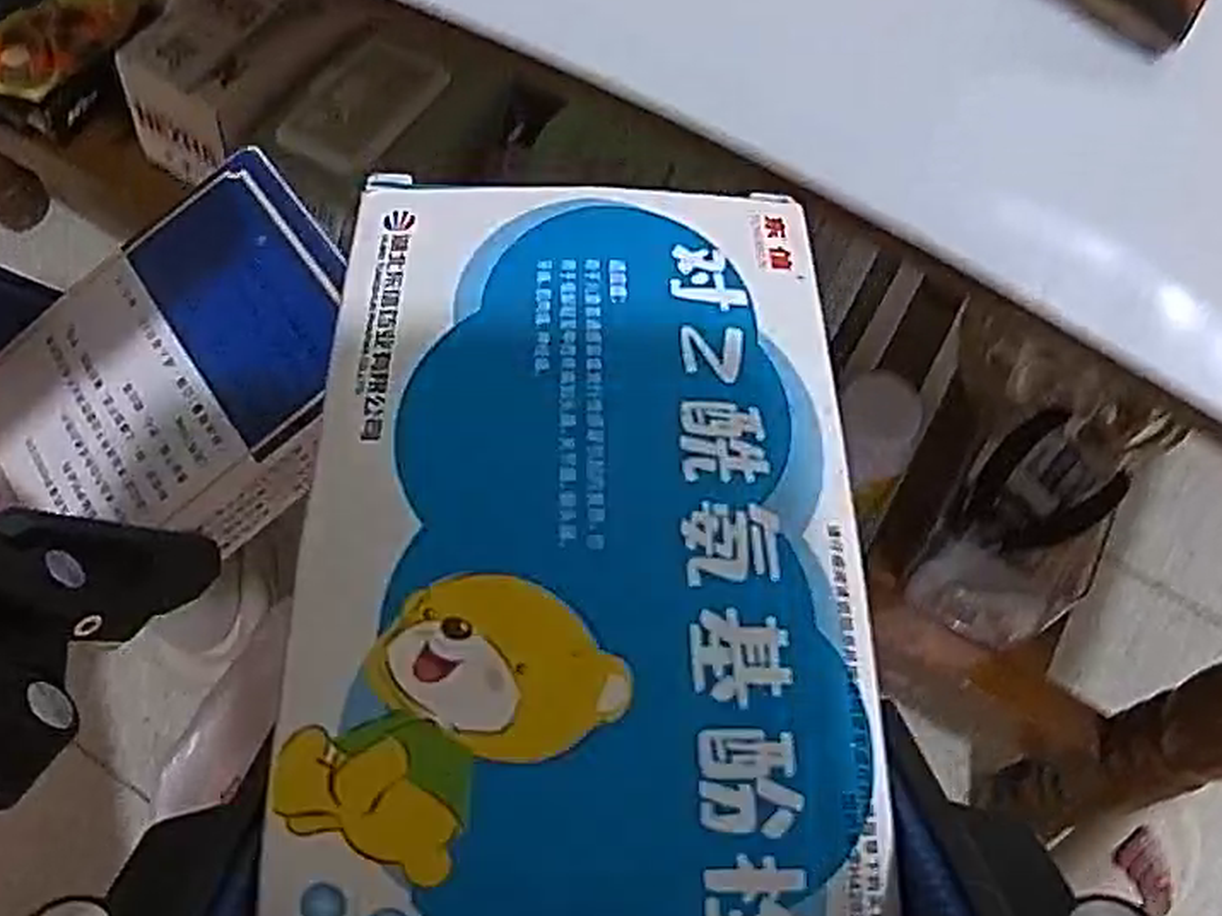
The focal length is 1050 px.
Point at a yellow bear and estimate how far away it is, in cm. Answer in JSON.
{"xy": [487, 669], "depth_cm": 10.0}
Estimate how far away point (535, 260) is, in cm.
12.9
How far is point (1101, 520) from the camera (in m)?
0.464
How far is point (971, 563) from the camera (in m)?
0.484
